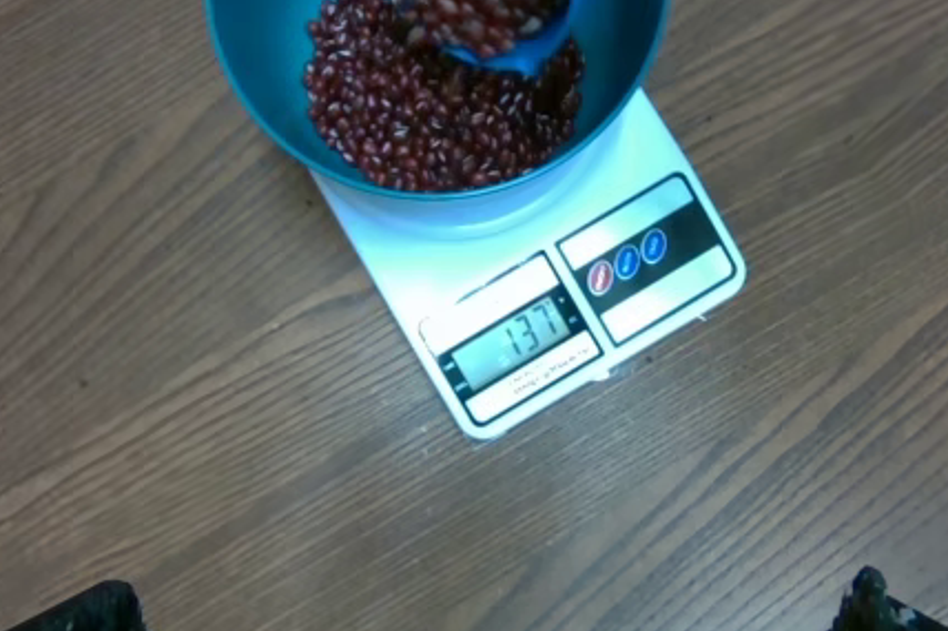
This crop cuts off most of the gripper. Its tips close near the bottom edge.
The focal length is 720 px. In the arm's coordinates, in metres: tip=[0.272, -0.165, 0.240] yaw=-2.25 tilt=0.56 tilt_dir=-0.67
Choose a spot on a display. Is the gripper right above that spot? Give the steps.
Display: pixel (534, 330)
Going straight down, the gripper lands at: (501, 495)
Offset right in the image ≈ 0.014 m
Offset up in the image ≈ 0.076 m
Image right, in the arm's axes = (cos(yaw), sin(yaw)) = (cos(-2.25), sin(-2.25)) = (-0.628, -0.778)
Image up, in the arm's axes = (-sin(yaw), cos(yaw)) = (0.778, -0.628)
Move = offset right × image right + offset up × image up = 0.014 × (-0.628, -0.778) + 0.076 × (0.778, -0.628) = (0.050, -0.059) m
Target = tip + move = (0.272, -0.165) + (0.050, -0.059) = (0.322, -0.224) m
Length of the move = √(0.050² + (-0.059)²) = 0.077 m
Lined up (within 0.02 m)? 0.077 ≥ 0.02, so no
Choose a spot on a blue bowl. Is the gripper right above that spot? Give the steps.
Blue bowl: pixel (260, 1)
Going straight down, the gripper lands at: (501, 495)
Offset right in the image ≈ -0.098 m
Offset up in the image ≈ 0.200 m
Image right, in the arm's axes = (cos(yaw), sin(yaw)) = (cos(-2.25), sin(-2.25)) = (-0.628, -0.778)
Image up, in the arm's axes = (-sin(yaw), cos(yaw)) = (0.778, -0.628)
Move = offset right × image right + offset up × image up = -0.098 × (-0.628, -0.778) + 0.200 × (0.778, -0.628) = (0.217, -0.049) m
Target = tip + move = (0.272, -0.165) + (0.217, -0.049) = (0.489, -0.214) m
Length of the move = √(0.217² + (-0.049)²) = 0.222 m
Lined up (within 0.02 m)? 0.222 ≥ 0.02, so no
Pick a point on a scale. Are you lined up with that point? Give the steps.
Scale: pixel (545, 275)
Going straight down, the gripper lands at: (501, 495)
Offset right in the image ≈ 0.019 m
Offset up in the image ≈ 0.102 m
Image right, in the arm's axes = (cos(yaw), sin(yaw)) = (cos(-2.25), sin(-2.25)) = (-0.628, -0.778)
Image up, in the arm's axes = (-sin(yaw), cos(yaw)) = (0.778, -0.628)
Move = offset right × image right + offset up × image up = 0.019 × (-0.628, -0.778) + 0.102 × (0.778, -0.628) = (0.067, -0.079) m
Target = tip + move = (0.272, -0.165) + (0.067, -0.079) = (0.339, -0.244) m
Length of the move = √(0.067² + (-0.079)²) = 0.104 m
Lined up (within 0.02 m)? 0.104 ≥ 0.02, so no
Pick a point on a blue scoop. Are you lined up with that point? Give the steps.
Blue scoop: pixel (521, 60)
Going straight down, the gripper lands at: (501, 495)
Offset right in the image ≈ 0.007 m
Offset up in the image ≈ 0.186 m
Image right, in the arm's axes = (cos(yaw), sin(yaw)) = (cos(-2.25), sin(-2.25)) = (-0.628, -0.778)
Image up, in the arm's axes = (-sin(yaw), cos(yaw)) = (0.778, -0.628)
Move = offset right × image right + offset up × image up = 0.007 × (-0.628, -0.778) + 0.186 × (0.778, -0.628) = (0.140, -0.122) m
Target = tip + move = (0.272, -0.165) + (0.140, -0.122) = (0.412, -0.287) m
Length of the move = √(0.140² + (-0.122)²) = 0.186 m
Lined up (within 0.02 m)? 0.186 ≥ 0.02, so no
